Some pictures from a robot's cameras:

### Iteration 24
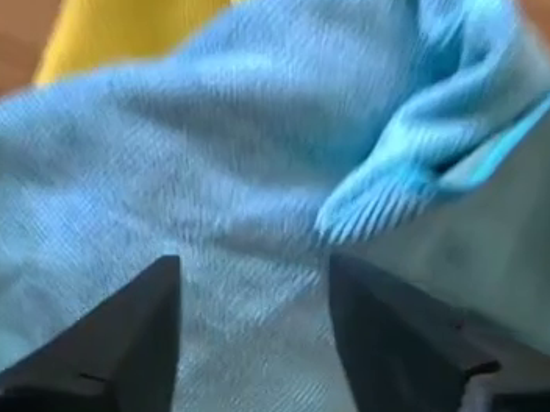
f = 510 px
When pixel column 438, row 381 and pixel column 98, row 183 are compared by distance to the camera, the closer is pixel column 438, row 381.
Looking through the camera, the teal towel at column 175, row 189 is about 0.13 m away.
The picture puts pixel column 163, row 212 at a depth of 0.13 m.

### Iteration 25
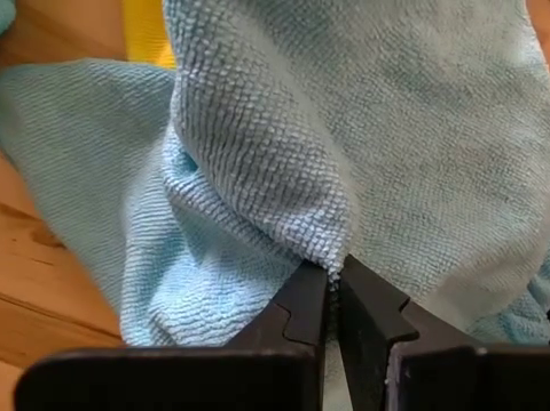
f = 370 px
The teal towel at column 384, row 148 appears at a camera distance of 0.12 m.
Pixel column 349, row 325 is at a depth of 0.08 m.

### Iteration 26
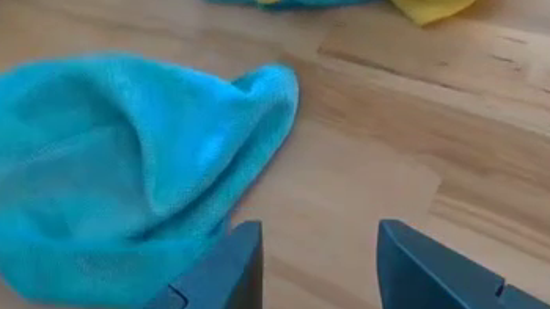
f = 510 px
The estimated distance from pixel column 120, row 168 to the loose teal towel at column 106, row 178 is 0.01 m.
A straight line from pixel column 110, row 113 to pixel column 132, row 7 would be 0.11 m long.
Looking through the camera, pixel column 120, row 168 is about 0.30 m away.

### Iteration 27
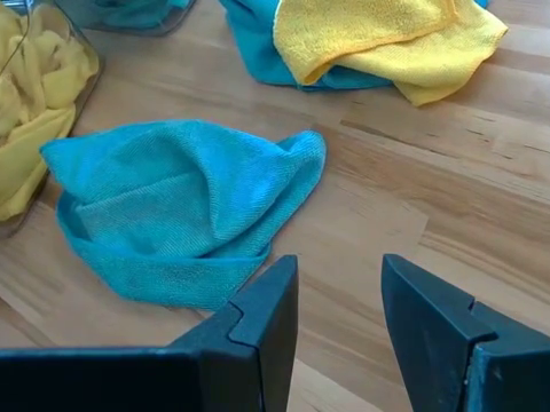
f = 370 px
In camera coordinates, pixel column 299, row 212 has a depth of 0.29 m.
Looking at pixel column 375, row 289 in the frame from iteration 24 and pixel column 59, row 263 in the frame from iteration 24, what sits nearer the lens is pixel column 375, row 289 in the frame from iteration 24.
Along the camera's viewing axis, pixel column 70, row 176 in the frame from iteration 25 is 0.19 m out.
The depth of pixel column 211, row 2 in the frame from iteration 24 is 0.17 m.
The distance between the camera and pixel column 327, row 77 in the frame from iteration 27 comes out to 0.30 m.
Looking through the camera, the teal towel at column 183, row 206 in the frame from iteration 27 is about 0.31 m away.
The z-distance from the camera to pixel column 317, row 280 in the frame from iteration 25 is 0.08 m.
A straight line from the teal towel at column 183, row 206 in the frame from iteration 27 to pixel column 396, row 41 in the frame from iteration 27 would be 0.21 m long.
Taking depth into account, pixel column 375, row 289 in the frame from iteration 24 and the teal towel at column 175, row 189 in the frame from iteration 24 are 0.06 m apart.
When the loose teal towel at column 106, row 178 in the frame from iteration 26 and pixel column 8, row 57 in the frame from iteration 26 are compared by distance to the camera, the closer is the loose teal towel at column 106, row 178 in the frame from iteration 26.
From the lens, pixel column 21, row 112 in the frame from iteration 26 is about 0.32 m away.
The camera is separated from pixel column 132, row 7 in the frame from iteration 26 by 0.38 m.
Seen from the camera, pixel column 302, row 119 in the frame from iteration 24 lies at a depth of 0.13 m.
